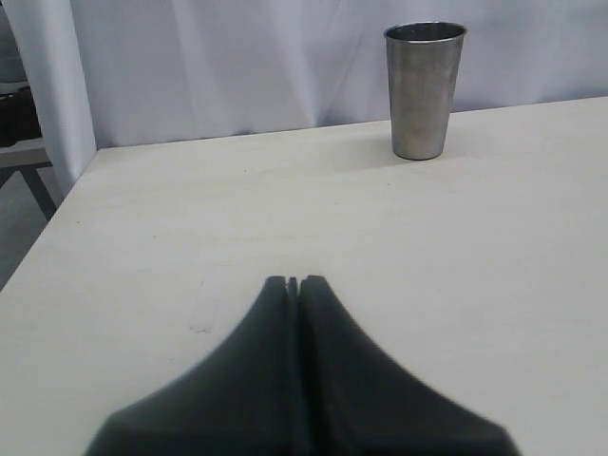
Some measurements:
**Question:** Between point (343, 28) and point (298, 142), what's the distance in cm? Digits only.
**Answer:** 15.7

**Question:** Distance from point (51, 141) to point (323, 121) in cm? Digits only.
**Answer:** 35.6

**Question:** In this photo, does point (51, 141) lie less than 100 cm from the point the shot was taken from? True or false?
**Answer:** True.

